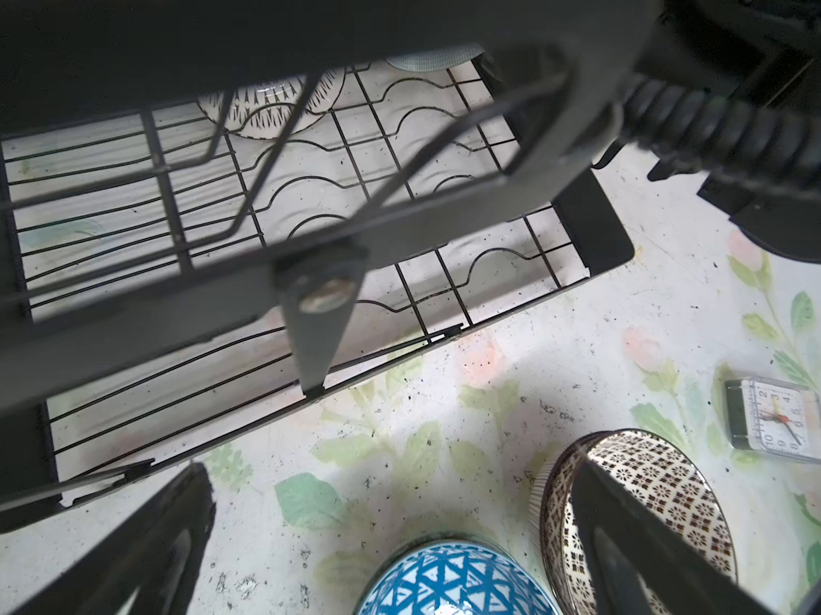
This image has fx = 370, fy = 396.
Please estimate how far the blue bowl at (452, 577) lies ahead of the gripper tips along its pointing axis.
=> In the pointing direction, the distance still to close between the jaws and the blue bowl at (452, 577) is 4.2cm.
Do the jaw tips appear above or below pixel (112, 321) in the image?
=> In the image, the jaw tips are below pixel (112, 321).
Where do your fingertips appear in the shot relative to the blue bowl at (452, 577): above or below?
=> The fingertips appear above the blue bowl at (452, 577) in the shot.
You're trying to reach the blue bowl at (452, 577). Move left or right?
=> With the gripper as reference, the blue bowl at (452, 577) sits to the right.
